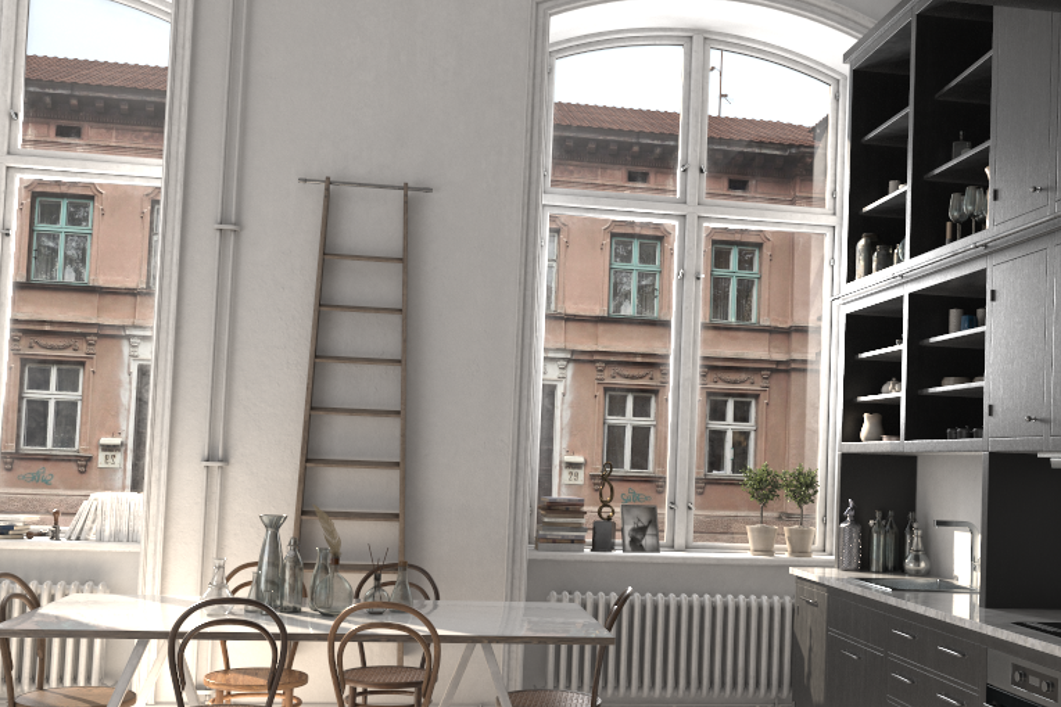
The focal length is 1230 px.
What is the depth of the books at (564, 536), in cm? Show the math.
Edges: (537, 537), (585, 537)
Actual size ≈ 26.1 cm
Apparent size = 585 - 537 = 48 px
Depth = focal length · actual size / apparent size = 1230 · 26.1 / 48 = 668.8 cm
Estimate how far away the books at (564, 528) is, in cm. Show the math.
Edges: (538, 527), (585, 528)
Actual size ≈ 25.6 cm
Apparent size = √((585 - 538)² + (528 - 527)²) = 47 px
Depth = focal length · actual size / apparent size = 1230 · 25.6 / 47 = 670.0 cm
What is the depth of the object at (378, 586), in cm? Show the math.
Edges: (387, 547), (362, 599)
Actual size ≈ 23.6 cm
Apparent size = √((387 - 362)² + (599 - 547)²) = 58 px
Depth = focal length · actual size / apparent size = 1230 · 23.6 / 58 = 500.5 cm
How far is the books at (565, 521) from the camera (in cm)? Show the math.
Edges: (540, 521), (585, 522)
Actual size ≈ 24.3 cm
Apparent size = √((585 - 540)² + (522 - 521)²) = 45 px
Depth = focal length · actual size / apparent size = 1230 · 24.3 / 45 = 664.2 cm
